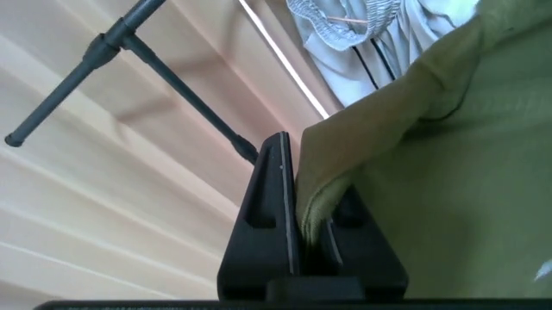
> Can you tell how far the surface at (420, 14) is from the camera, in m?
0.291 metres
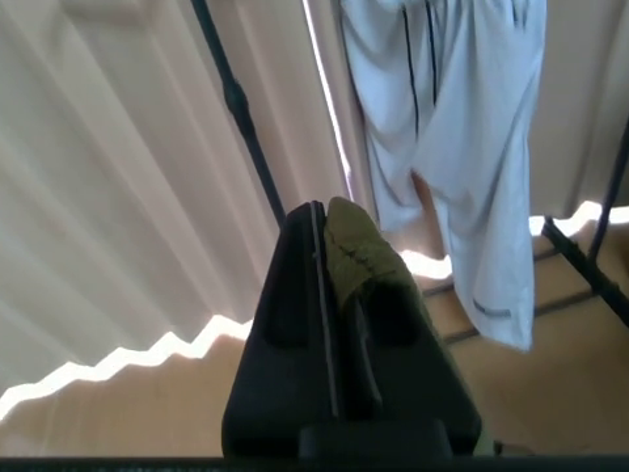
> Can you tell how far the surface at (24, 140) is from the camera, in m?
0.803 metres
